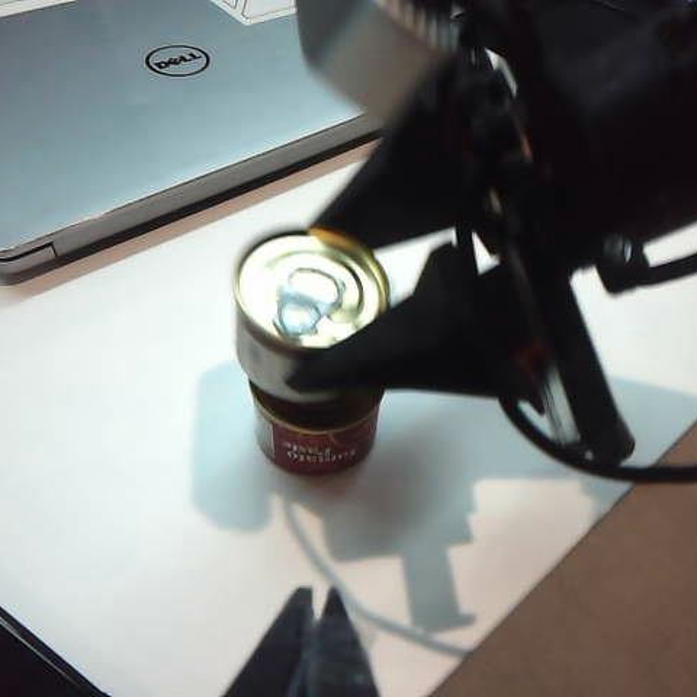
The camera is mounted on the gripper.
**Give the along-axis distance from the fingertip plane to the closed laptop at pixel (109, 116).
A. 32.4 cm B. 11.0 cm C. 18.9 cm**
A.

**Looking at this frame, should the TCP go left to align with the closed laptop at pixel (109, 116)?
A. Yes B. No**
A.

